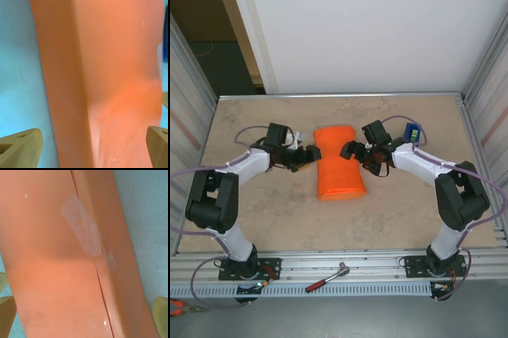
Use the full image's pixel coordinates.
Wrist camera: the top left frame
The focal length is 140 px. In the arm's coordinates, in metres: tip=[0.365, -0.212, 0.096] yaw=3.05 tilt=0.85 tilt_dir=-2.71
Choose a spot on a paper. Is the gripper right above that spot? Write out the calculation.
Paper: at (114, 69)
Where the gripper would land: (73, 124)
Gap right in the image ≈ 0.032 m
Gap up in the image ≈ 0.044 m
Image right, in the arm's axes = (cos(yaw), sin(yaw)) = (cos(3.05), sin(3.05)) = (-0.996, 0.091)
Image up, in the arm's axes = (-sin(yaw), cos(yaw)) = (-0.091, -0.996)
Move = gap right × image right + gap up × image up = 0.032 × (-0.996, 0.091) + 0.044 × (-0.091, -0.996) = (-0.036, -0.041) m
Target = tip + move = (0.365, -0.212) + (-0.036, -0.041) = (0.329, -0.253) m
Distance to move = √((-0.036)² + (-0.041)²) = 0.055 m
Lined up (within 0.02 m)? 0.055 ≥ 0.02, so no
